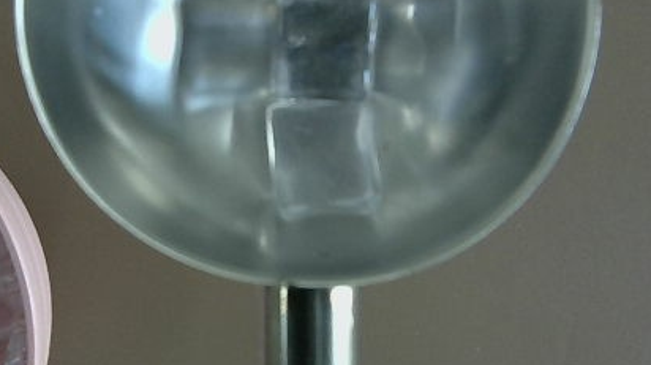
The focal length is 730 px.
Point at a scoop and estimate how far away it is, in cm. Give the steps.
Pixel: (308, 11)
Endpoints: (71, 170), (547, 170)
Size in pixels = 547 − 71 = 476 px
True size ≈ 7.9 cm
Distance from the camera = focal length × true size ÷ size in pixels = 730 × 7.9 ÷ 476 = 12.1 cm
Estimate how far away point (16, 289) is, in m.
0.291
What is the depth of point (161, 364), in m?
0.342
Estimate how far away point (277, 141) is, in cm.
11.4
